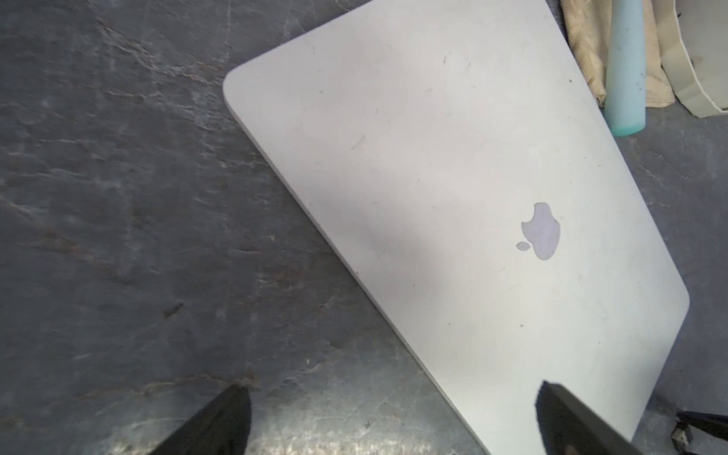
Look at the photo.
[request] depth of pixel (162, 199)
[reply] ~123 mm.
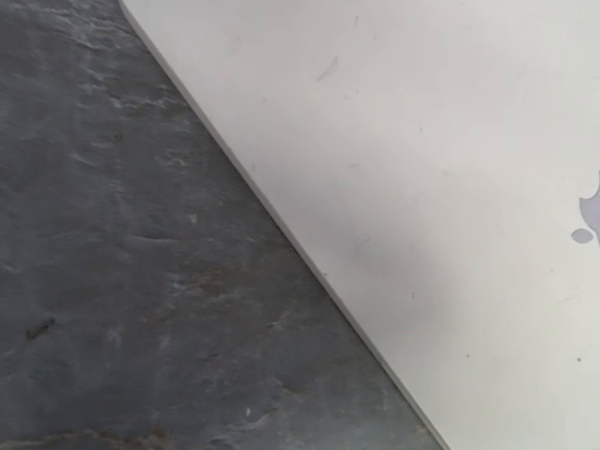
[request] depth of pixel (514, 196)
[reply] ~154 mm.
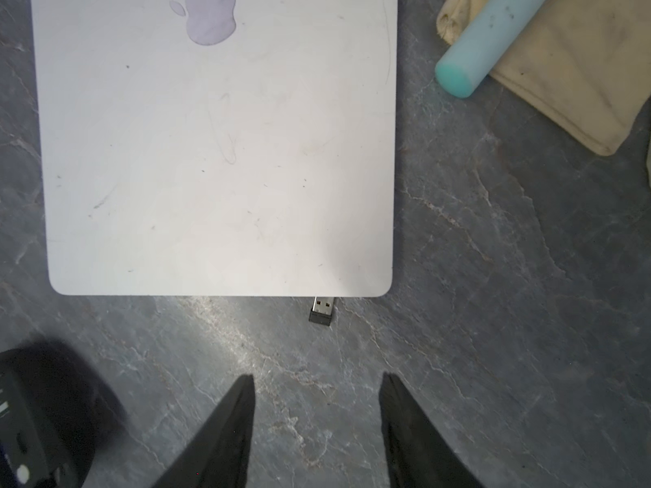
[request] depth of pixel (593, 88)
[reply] ~164 mm.
